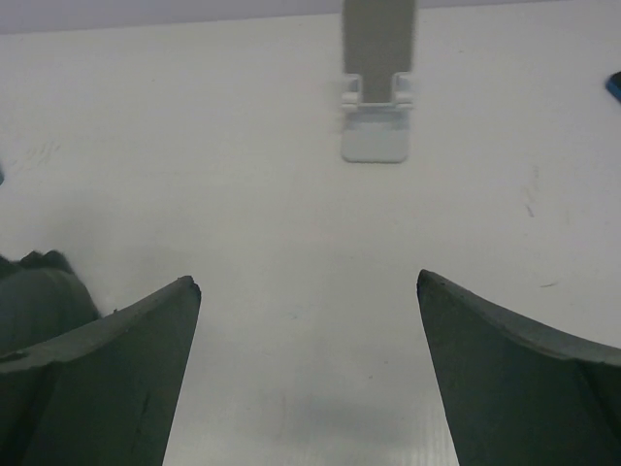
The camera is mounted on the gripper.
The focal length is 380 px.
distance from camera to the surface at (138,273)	36.4 cm
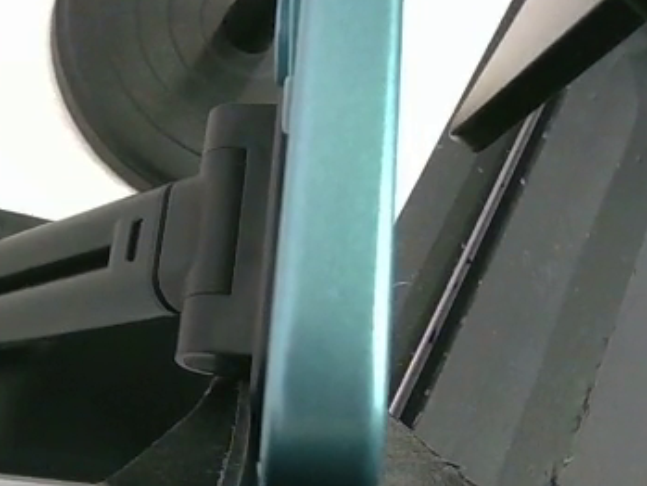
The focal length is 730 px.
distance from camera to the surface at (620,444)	27.6 cm
